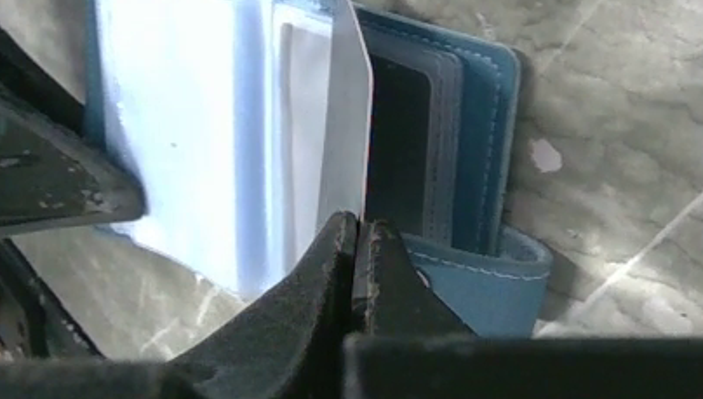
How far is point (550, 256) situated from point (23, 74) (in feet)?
0.630

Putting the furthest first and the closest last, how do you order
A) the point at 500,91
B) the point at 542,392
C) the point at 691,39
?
the point at 500,91
the point at 691,39
the point at 542,392

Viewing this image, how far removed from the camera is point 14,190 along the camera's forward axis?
0.824 ft

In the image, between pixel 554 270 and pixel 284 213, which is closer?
pixel 554 270

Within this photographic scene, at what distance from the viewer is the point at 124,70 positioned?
24.2cm

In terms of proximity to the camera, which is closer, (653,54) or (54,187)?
(653,54)

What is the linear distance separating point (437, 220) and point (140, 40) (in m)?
0.115

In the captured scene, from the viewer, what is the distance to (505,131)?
157 millimetres

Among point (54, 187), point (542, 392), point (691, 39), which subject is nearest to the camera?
point (542, 392)

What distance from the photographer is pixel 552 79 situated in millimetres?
149

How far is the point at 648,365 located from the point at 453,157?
0.451 ft

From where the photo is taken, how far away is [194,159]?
0.232 metres

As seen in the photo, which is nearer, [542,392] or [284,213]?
[542,392]

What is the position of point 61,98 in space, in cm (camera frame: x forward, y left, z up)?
(26.6, 10.0, 3.6)

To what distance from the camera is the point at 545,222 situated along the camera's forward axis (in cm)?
16.1

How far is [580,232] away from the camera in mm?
155

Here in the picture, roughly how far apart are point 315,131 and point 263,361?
0.120 metres

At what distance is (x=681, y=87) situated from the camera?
13.0 cm

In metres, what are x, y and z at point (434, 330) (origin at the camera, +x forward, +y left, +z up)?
(0.089, -0.010, -0.015)

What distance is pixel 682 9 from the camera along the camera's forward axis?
0.125 meters

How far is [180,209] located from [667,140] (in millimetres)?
158

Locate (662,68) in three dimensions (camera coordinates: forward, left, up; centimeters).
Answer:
(13.1, -5.6, 2.4)
